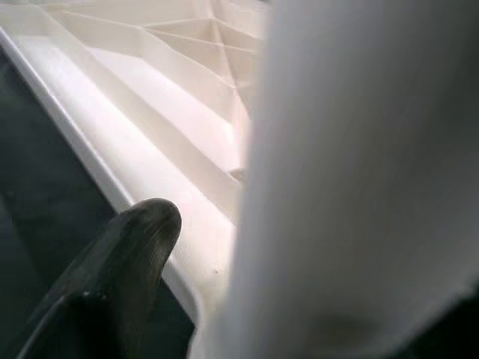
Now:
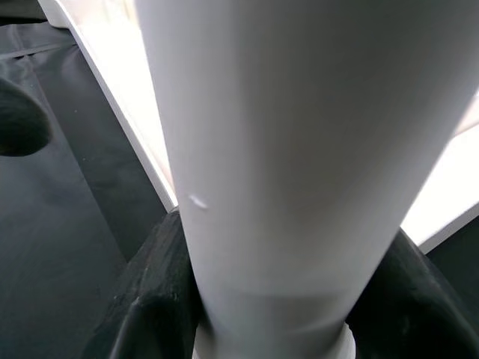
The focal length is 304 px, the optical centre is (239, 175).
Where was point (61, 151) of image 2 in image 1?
out of view
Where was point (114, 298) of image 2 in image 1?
on the gripper
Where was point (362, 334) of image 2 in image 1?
out of view
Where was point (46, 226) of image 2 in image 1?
out of view
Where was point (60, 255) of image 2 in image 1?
out of view
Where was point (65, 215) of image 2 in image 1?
out of view
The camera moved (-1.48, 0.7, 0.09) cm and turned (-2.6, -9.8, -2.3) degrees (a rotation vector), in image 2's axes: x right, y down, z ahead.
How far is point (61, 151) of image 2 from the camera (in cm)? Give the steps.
In image 1: out of view, so can't triangulate
Depth ≈ 26.0 cm
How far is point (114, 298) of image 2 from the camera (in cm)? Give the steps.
In image 1: it moves with the camera, so can't triangulate
Depth ≈ 5.7 cm
